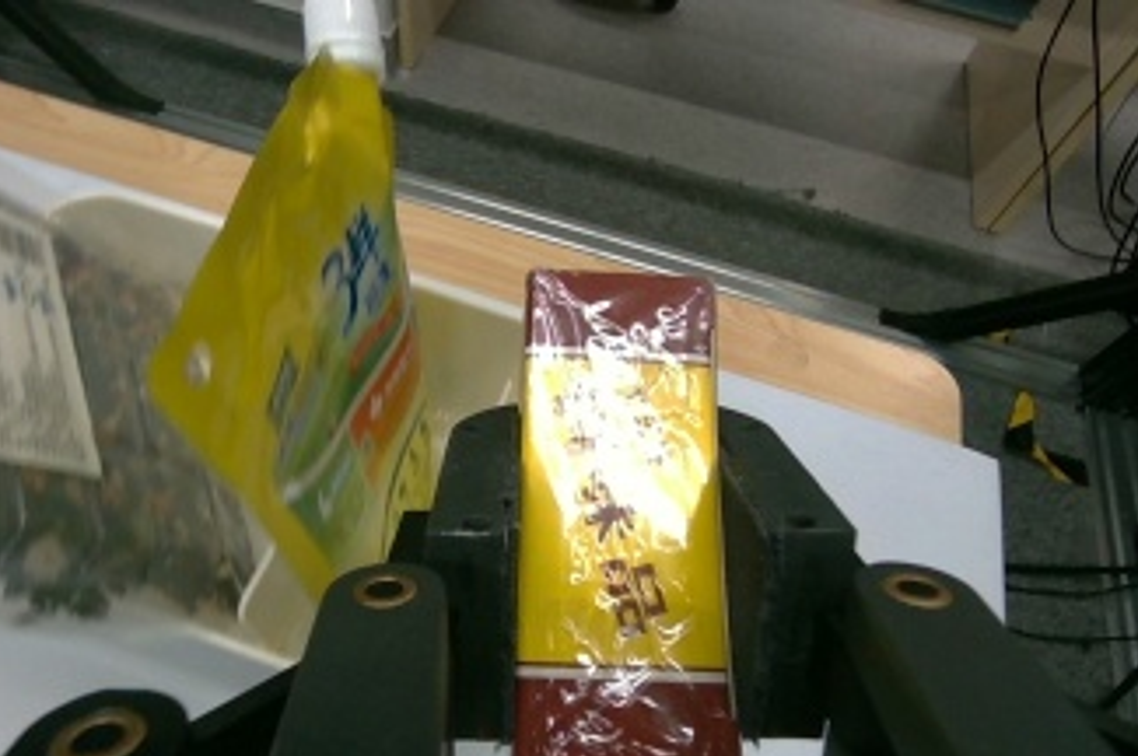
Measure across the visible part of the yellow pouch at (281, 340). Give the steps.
Real size ≈ 10.5 cm
Endpoints: (258, 157), (314, 598)
Size in pixels = √((314 - 258)² + (598 - 157)²) = 445 px
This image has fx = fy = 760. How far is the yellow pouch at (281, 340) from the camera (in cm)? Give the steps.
Depth = focal length × real size / size in pixels = 760 × 10.5 / 445 = 17.9 cm
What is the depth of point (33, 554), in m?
0.205
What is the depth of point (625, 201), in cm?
133.7
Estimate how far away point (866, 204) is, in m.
1.390
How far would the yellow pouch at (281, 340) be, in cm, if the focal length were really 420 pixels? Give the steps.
Depth = focal length × real size / size in pixels = 420 × 10.5 / 445 = 9.9 cm
